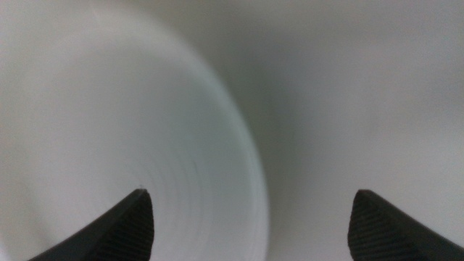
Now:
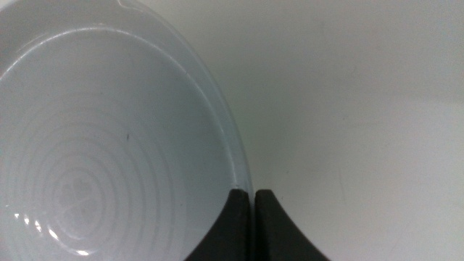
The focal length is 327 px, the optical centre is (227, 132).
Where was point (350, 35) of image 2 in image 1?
out of view
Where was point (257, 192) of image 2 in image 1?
on the gripper
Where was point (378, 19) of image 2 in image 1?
out of view
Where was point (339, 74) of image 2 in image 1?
out of view
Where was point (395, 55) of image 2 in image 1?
out of view
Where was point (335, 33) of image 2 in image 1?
out of view
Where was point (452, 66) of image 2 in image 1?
out of view
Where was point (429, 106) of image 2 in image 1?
out of view
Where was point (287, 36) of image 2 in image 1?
out of view
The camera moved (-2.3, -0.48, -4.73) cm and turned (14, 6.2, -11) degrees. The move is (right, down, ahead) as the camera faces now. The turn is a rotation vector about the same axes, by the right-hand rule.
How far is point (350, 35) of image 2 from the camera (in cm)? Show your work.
In image 1: out of view, so can't triangulate
Depth ≈ 20.1 cm
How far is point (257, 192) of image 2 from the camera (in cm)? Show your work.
In image 1: it moves with the camera, so can't triangulate
Depth ≈ 11.6 cm
